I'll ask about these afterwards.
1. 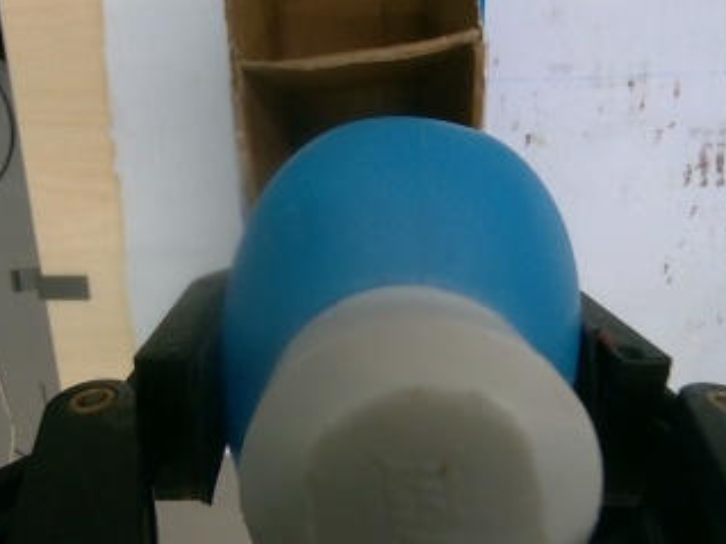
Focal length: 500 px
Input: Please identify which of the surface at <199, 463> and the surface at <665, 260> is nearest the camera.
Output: The surface at <199, 463>, by the look of it.
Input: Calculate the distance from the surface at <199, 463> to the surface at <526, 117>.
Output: Looks like 13.7 in.
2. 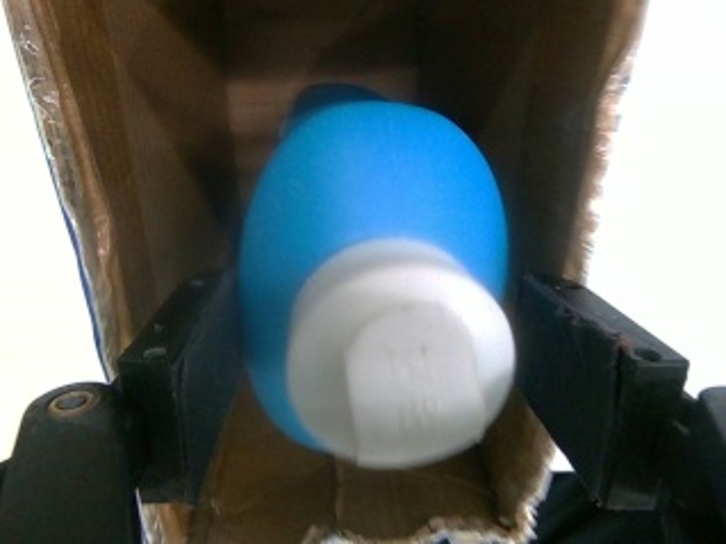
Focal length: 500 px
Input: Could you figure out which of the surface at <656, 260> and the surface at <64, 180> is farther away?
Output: Probably the surface at <656, 260>.
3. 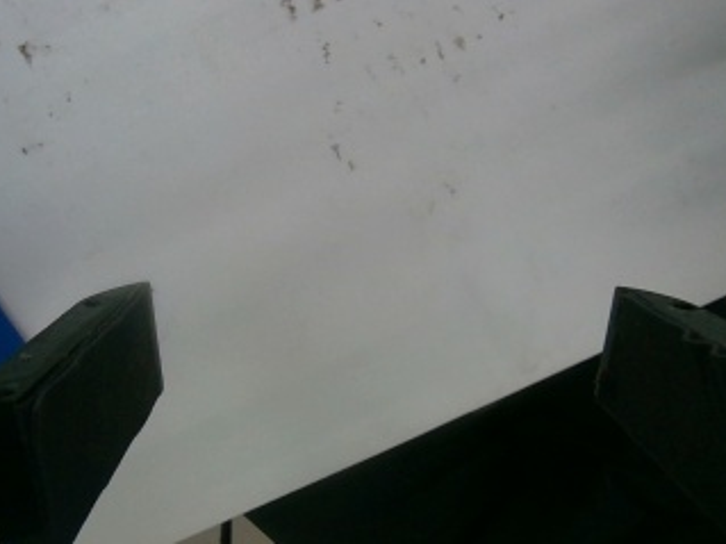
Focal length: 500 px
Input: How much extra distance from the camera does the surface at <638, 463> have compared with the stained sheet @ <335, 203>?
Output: Something like 4.4 in.
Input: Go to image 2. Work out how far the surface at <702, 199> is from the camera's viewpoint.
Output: Close to 10.8 in.
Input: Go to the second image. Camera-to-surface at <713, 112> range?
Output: Its depth is about 10.1 in.
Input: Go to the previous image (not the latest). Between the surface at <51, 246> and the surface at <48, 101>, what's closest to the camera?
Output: The surface at <48, 101>, I think.
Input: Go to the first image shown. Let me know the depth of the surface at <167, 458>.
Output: Close to 2.8 in.
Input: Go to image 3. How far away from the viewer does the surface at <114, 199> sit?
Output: The surface at <114, 199> sits about 9.0 in away.
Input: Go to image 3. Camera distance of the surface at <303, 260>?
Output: Its depth is about 9.8 in.
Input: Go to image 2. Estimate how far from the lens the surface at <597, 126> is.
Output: The surface at <597, 126> sits about 3.5 in away.
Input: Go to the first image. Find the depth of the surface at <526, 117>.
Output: Roughly 14.1 in.
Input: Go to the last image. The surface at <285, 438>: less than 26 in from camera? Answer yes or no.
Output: yes
